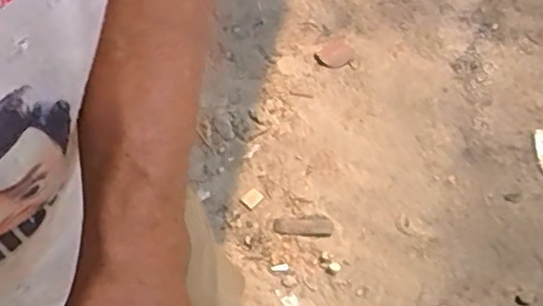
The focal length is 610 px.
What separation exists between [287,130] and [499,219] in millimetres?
508

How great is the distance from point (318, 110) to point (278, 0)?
0.376 m

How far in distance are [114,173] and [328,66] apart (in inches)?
49.86

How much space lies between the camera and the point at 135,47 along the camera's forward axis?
0.928 ft

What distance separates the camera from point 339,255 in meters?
1.293

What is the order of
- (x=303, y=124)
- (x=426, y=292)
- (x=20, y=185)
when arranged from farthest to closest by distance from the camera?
(x=303, y=124), (x=426, y=292), (x=20, y=185)

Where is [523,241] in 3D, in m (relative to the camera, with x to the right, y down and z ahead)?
(0.541, 0.191, 1.316)

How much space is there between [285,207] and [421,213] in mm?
299

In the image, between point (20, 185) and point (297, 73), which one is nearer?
point (20, 185)

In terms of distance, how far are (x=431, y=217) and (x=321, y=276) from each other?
0.913 feet

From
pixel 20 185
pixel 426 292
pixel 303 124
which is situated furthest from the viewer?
pixel 303 124

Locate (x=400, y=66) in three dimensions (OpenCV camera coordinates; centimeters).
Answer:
(31.4, -21.2, 148.8)

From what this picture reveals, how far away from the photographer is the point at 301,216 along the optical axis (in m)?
1.326

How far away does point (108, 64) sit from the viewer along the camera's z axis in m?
0.280

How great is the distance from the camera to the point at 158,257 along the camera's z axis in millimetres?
273

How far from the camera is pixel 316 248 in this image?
129.4cm

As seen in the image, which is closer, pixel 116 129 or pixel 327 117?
pixel 116 129

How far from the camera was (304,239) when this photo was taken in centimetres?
130.2

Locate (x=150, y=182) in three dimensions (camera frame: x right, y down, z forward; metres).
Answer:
(-0.054, 0.013, 0.272)

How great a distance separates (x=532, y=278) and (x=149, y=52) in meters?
1.205

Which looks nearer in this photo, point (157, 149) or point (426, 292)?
point (157, 149)

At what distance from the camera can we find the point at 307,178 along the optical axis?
53.97 inches

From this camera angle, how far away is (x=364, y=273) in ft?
4.187
